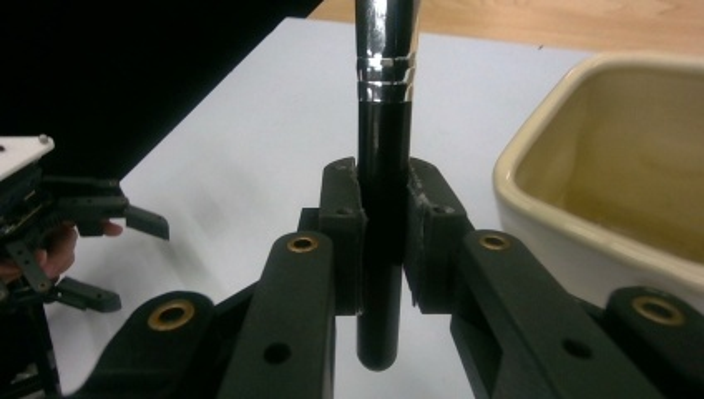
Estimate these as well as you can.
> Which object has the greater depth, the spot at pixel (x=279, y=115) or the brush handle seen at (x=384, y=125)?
spot at pixel (x=279, y=115)
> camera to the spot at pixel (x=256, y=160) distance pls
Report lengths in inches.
15.5
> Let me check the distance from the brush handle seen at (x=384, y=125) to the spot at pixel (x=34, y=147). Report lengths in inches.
11.4
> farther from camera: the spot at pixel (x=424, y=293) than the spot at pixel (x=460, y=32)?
no
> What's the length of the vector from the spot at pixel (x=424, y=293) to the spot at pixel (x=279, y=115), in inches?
14.6
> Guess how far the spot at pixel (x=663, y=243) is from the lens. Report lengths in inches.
7.6
